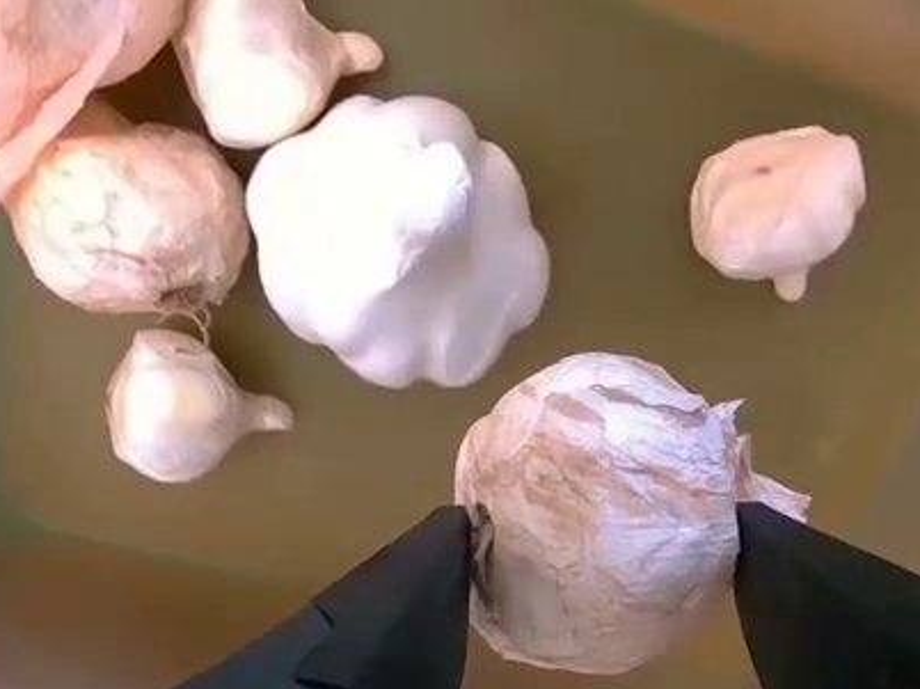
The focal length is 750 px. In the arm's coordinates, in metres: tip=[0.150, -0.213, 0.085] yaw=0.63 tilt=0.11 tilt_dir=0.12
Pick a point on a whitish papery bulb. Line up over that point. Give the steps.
Whitish papery bulb: pixel (605, 507)
Where the gripper would land: (594, 544)
Error right in the picture ~ 0.000 m
Error up in the picture ~ 0.011 m
Picture right, in the arm's axes = (cos(yaw), sin(yaw)) = (cos(0.63), sin(0.63)) = (0.808, 0.589)
Picture up, in the arm's axes = (-sin(yaw), cos(yaw)) = (-0.589, 0.808)
Move = error right * picture right + error up * picture up = 0.000 * (0.808, 0.589) + 0.011 * (-0.589, 0.808) = (-0.006, 0.009) m
Goal = tip + move = (0.150, -0.213) + (-0.006, 0.009) = (0.144, -0.204) m
Distance to move = sqrt((-0.006)**2 + 0.009**2) = 0.011 m
Lined up already (within 0.02 m)? 0.011 < 0.02, so yes
